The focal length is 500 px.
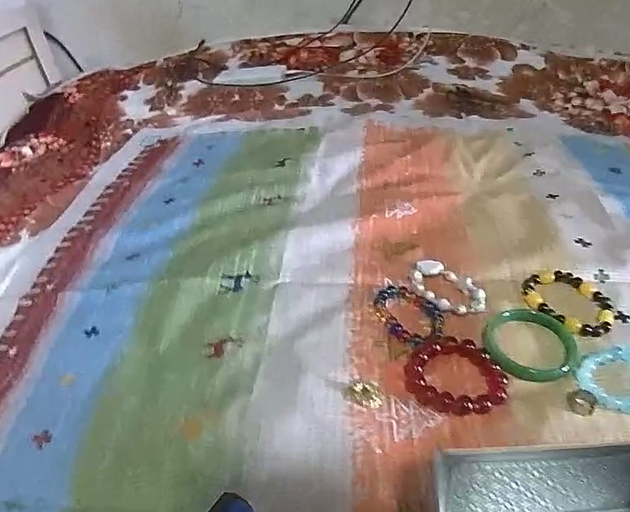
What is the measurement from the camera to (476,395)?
31.4 centimetres

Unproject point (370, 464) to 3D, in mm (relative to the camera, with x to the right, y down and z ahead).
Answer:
(30, 123, 278)

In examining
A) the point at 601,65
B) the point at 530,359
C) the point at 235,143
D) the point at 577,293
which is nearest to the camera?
the point at 530,359

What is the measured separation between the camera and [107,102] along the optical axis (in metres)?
0.957

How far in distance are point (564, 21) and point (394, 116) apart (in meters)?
0.554

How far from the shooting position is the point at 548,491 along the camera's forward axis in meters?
0.212

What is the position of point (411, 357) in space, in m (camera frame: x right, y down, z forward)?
(0.069, 0.073, 0.353)

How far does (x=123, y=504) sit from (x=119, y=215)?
1.310ft

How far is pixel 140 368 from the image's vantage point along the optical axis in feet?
1.214

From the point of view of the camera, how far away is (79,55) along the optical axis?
112.2 centimetres

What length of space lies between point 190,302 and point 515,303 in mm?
280

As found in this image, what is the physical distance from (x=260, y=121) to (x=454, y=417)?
640 mm

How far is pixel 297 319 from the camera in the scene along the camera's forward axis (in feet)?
1.313

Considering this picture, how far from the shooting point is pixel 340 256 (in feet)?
1.545

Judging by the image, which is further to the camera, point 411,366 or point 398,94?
point 398,94

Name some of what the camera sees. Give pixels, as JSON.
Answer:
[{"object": "green bangle", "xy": [528, 345]}, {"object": "pale blue bead bracelet", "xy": [618, 379]}, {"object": "dark blue bead bracelet", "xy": [406, 314]}, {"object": "white bead bracelet", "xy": [448, 285]}, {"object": "red bead bracelet", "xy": [455, 375]}, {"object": "small ring", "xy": [583, 402]}]

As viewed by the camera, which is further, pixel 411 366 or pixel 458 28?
pixel 458 28

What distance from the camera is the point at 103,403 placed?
34.3cm
